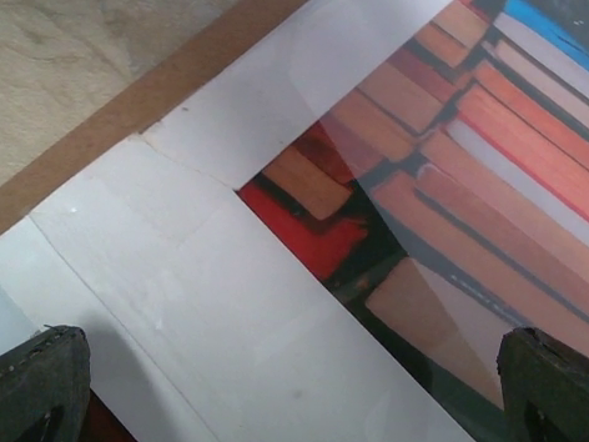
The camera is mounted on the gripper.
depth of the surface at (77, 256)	10.6 centimeters
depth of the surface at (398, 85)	13.6 centimeters
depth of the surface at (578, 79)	15.1 centimeters
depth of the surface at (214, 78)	12.4 centimeters
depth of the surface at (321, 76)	13.1 centimeters
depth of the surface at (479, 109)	13.9 centimeters
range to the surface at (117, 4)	12.5 centimeters
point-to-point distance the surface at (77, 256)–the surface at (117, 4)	6.8 centimeters
